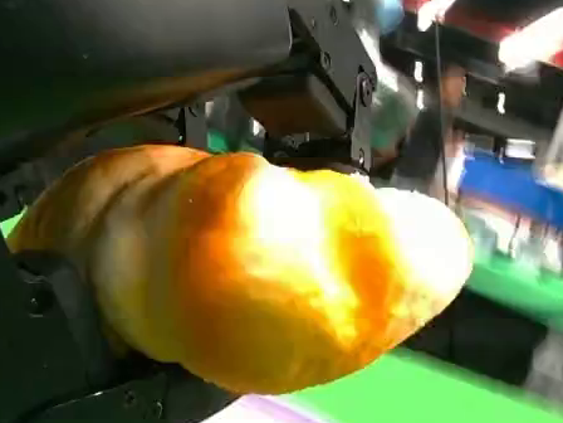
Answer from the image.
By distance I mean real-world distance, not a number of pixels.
Could you work out the distance between point <236, 413> and point <341, 400>? Roughly is fine.
=> about 0.11 m
Is point <236, 413> further away from the camera than point <344, 419>?
=> no
Is point <341, 400> out past 0.5 m from the camera?
=> no
How far into the scene is point <338, 414>, counting from the camera? Roughly is fine.
=> about 0.35 m
